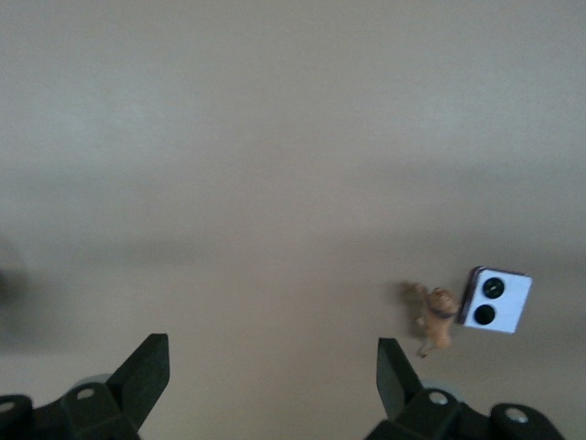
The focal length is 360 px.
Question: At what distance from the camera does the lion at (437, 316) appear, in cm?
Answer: 43.6 centimeters

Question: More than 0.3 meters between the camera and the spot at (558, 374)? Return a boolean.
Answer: true

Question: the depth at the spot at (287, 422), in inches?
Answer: 20.9 inches

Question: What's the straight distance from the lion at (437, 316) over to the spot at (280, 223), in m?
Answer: 0.228 meters

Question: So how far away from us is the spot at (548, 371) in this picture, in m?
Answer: 0.523 meters

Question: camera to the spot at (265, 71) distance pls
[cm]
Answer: 42.4 centimeters

